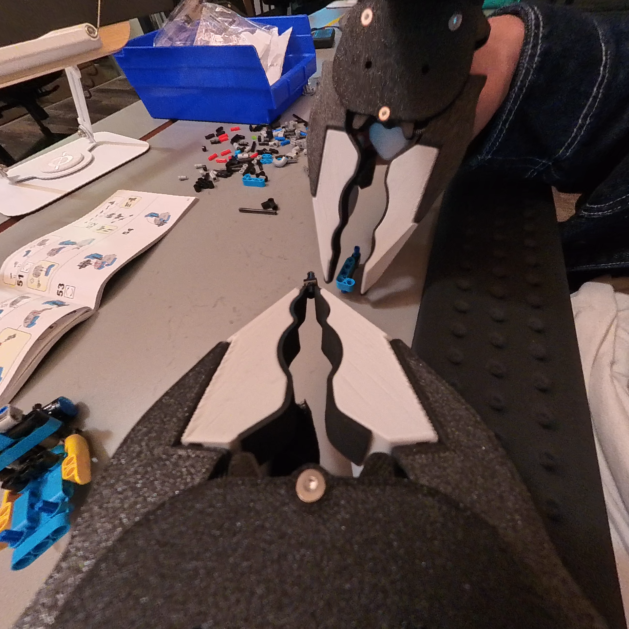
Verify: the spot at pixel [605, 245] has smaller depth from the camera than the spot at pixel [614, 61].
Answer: Nope.
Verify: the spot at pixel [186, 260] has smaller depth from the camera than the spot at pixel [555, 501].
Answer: Nope.
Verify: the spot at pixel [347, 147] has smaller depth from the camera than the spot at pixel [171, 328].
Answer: Yep.
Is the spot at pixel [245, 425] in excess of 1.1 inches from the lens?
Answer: Yep.
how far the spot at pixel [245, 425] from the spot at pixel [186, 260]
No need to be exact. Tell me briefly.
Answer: About 10 inches, straight-line.
